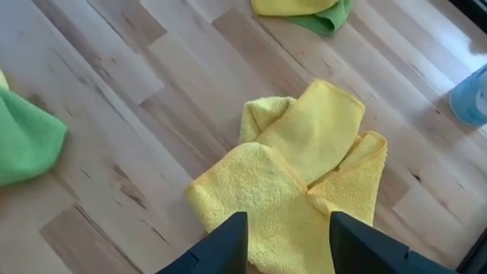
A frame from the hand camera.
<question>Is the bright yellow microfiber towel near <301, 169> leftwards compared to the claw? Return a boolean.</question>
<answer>false</answer>
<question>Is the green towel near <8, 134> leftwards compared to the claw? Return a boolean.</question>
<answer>true</answer>
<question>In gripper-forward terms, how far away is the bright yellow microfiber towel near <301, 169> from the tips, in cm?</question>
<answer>18.4 centimeters</answer>
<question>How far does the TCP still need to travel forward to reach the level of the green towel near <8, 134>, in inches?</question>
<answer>6.1 inches</answer>
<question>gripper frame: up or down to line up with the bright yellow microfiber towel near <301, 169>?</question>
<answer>down</answer>
